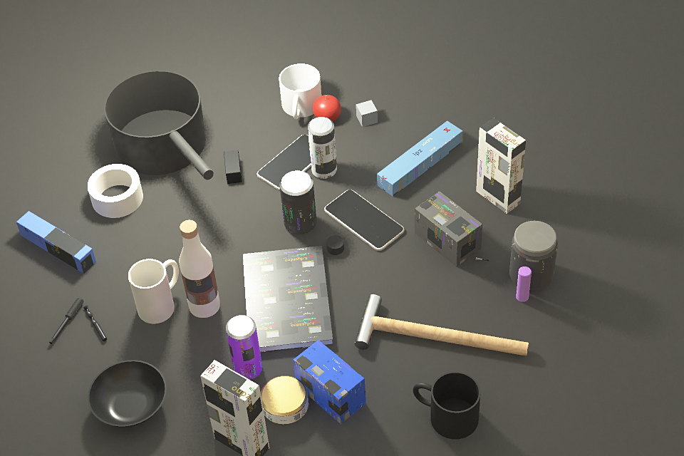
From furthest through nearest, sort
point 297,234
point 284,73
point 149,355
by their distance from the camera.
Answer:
point 284,73 > point 297,234 > point 149,355

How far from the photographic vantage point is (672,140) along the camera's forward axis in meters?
2.692

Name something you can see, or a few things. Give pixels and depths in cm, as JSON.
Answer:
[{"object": "screwdriver", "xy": [68, 317], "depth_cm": 244.4}]

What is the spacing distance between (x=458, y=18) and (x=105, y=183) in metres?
0.910

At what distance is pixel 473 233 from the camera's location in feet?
8.084

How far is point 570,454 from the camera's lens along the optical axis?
221.5 centimetres

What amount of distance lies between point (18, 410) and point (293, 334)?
516mm

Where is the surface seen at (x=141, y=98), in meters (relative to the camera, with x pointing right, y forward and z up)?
(-0.432, 2.776, 0.279)

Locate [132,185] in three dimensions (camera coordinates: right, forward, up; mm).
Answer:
(-425, 2610, 86)

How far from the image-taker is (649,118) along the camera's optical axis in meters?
2.737

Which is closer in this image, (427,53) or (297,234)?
(297,234)

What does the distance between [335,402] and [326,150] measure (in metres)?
0.587

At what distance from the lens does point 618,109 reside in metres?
2.760

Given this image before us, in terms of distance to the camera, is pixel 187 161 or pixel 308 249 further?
pixel 187 161

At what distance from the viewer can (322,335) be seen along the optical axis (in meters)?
2.382

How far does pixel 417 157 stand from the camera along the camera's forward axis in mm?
2643

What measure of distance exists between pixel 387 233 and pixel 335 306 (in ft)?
0.662

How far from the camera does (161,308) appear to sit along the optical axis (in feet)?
7.912
